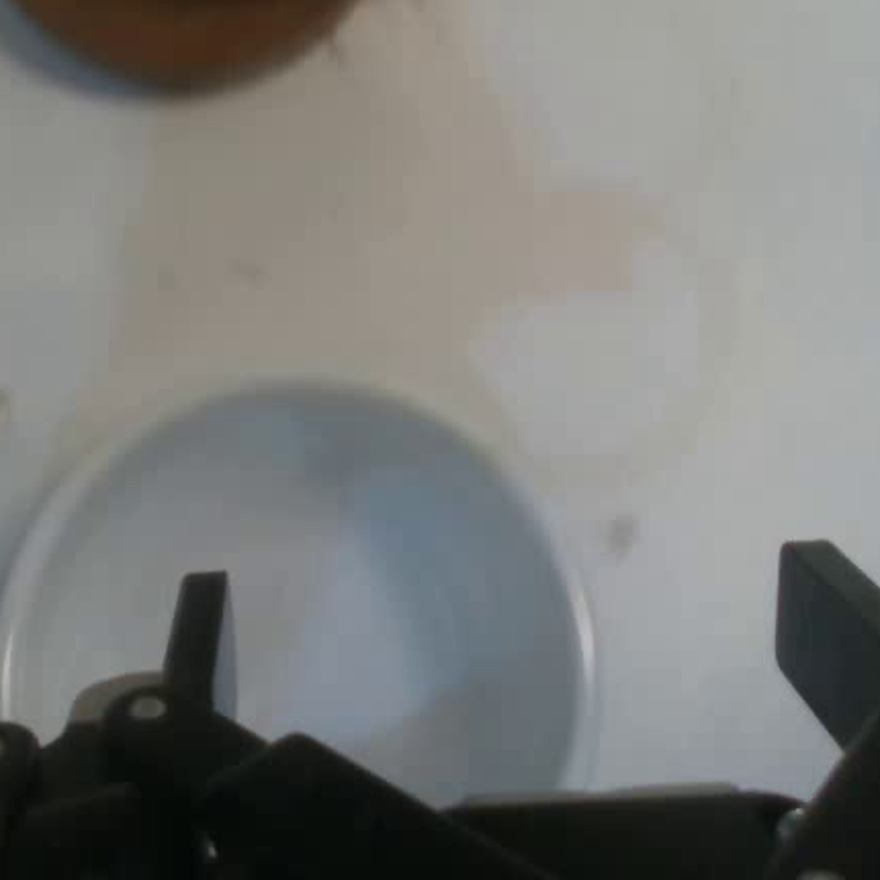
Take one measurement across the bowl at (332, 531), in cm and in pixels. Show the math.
Actual span ≈ 16.3 cm
Opposite edges: (32, 531), (588, 632)
Span in the image = √((588 - 32)² + (632 - 531)²) = 565 px
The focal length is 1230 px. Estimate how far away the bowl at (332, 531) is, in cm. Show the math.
Depth = focal length × actual span / span in the image = 1230 × 16.3 / 565 = 35.5 cm
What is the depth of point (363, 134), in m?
0.406
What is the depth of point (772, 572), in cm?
36.6
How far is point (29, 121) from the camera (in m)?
0.408
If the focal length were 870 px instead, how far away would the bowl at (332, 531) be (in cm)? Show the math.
Depth = focal length × actual span / span in the image = 870 × 16.3 / 565 = 25.1 cm
